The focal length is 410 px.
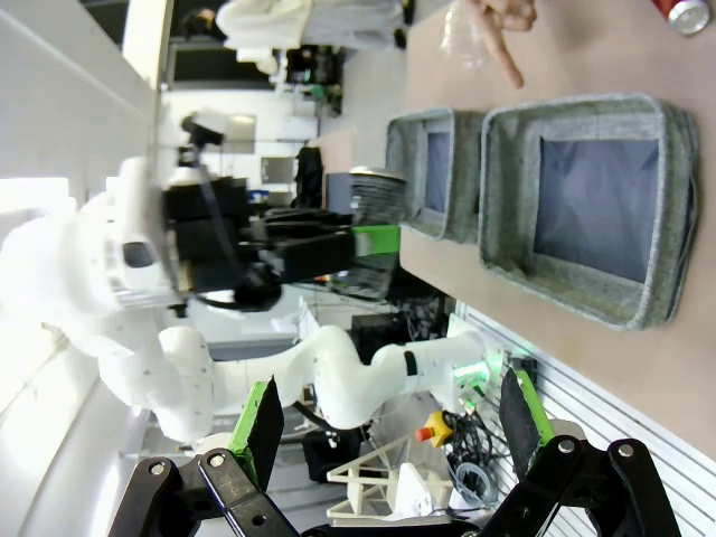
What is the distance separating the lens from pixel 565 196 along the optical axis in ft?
1.55

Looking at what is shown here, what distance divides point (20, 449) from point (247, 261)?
2.24 m

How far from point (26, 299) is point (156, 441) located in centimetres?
431.1

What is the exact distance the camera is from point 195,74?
17.443 feet

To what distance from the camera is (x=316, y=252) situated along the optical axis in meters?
0.28

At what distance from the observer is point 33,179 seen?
6.345ft

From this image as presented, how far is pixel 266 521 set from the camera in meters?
0.08

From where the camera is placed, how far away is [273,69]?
503.1 centimetres

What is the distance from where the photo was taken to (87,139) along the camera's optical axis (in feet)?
9.24

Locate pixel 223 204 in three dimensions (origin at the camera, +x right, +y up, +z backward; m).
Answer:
(-0.098, 0.056, -0.291)

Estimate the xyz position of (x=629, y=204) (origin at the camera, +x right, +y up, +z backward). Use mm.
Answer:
(301, 82, -375)

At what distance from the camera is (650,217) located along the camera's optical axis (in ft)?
1.14

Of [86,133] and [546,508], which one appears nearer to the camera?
[546,508]

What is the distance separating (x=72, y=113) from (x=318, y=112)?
3906mm

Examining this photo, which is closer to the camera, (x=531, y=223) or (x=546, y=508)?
(x=546, y=508)

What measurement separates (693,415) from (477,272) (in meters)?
0.46

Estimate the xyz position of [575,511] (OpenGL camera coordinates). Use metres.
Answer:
(0.409, -0.431, -0.596)

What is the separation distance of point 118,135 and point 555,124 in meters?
4.40

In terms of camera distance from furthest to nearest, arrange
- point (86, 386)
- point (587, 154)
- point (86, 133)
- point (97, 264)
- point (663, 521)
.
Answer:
point (86, 133), point (86, 386), point (587, 154), point (97, 264), point (663, 521)

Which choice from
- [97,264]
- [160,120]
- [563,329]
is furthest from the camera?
[160,120]

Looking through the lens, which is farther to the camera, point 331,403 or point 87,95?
point 87,95

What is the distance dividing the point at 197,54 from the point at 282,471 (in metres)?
5.74

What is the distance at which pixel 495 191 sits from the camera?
0.54 metres
